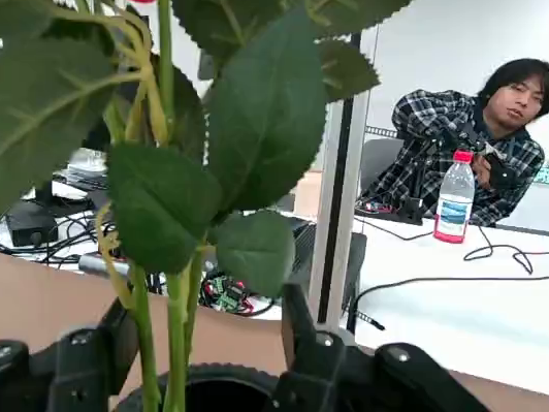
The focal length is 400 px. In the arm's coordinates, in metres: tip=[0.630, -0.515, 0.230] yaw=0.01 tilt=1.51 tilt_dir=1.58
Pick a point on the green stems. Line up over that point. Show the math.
Green stems: pixel (176, 329)
Going straight down, the gripper lands: below the image
Offset right in the image ~ -0.010 m
Offset up in the image ~ -0.030 m (measured in the arm's xy plane; from this camera angle, the point appears above the landing spot)
Image right, in the arm's axes = (cos(yaw), sin(yaw)) = (cos(0.01), sin(0.01)) = (1.000, 0.010)
Image up, in the arm's axes = (-sin(yaw), cos(yaw)) = (-0.010, 1.000)
Move = offset right * image right + offset up * image up = -0.010 * (1.000, 0.010) + (-0.030) * (-0.010, 1.000) = (-0.010, -0.030) m
Goal = tip + move = (0.630, -0.515) + (-0.010, -0.030) = (0.620, -0.545) m
Length of the move = sqrt((-0.010)**2 + (-0.030)**2) = 0.032 m
Lined up to begin with (within 0.02 m)? 0.032 >= 0.02, so no
